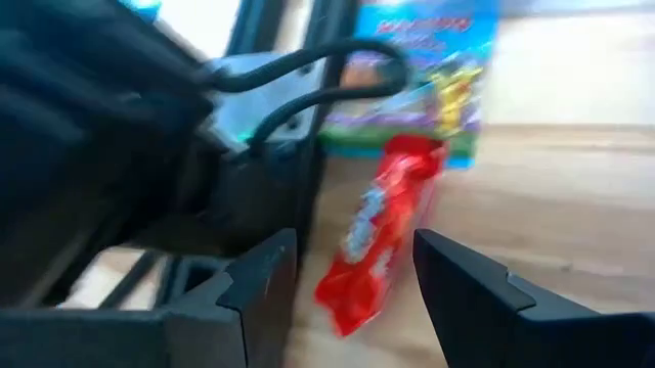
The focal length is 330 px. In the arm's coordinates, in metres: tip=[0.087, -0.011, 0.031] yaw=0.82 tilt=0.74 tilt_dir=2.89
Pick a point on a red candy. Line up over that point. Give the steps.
Red candy: at (379, 230)
Where the gripper would land: (382, 251)
Error right in the picture ≈ -0.001 m
Error up in the picture ≈ 0.009 m
Picture right, in the arm's axes = (cos(yaw), sin(yaw)) = (cos(0.82), sin(0.82)) = (0.682, 0.731)
Picture up, in the arm's axes = (-sin(yaw), cos(yaw)) = (-0.731, 0.682)
Move = error right * picture right + error up * picture up = -0.001 * (0.682, 0.731) + 0.009 * (-0.731, 0.682) = (-0.007, 0.005) m
Goal = tip + move = (0.087, -0.011) + (-0.007, 0.005) = (0.080, -0.006) m
Distance to move = sqrt((-0.007)^2 + 0.005^2) = 0.009 m
Lined up before the move (within 0.02 m)? 0.009 < 0.02, so yes
